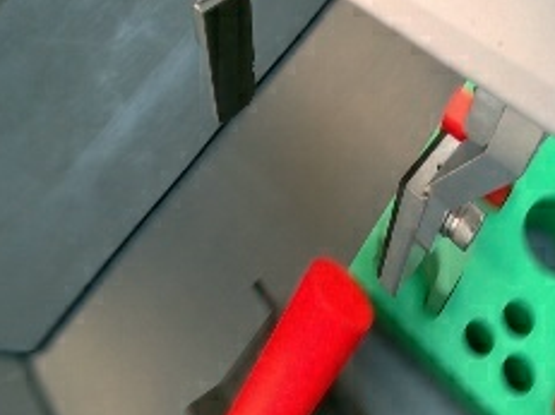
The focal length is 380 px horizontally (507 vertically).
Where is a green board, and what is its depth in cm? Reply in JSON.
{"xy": [524, 310], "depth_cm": 28.9}
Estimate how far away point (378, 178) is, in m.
0.391
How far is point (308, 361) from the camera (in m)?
0.242
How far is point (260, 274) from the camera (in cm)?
38.7
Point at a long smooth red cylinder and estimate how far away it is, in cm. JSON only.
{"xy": [327, 315], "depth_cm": 22.9}
